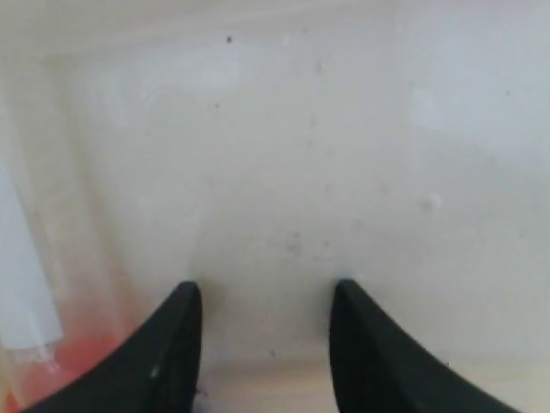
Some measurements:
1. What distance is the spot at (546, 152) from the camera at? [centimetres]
Roughly 9.3 centimetres.
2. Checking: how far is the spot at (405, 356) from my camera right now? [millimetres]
Roughly 84 millimetres.
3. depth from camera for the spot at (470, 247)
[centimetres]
Roughly 10.3 centimetres.
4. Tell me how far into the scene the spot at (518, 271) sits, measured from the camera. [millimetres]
Roughly 104 millimetres.
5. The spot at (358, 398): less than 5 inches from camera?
Yes.
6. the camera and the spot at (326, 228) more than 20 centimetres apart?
No.
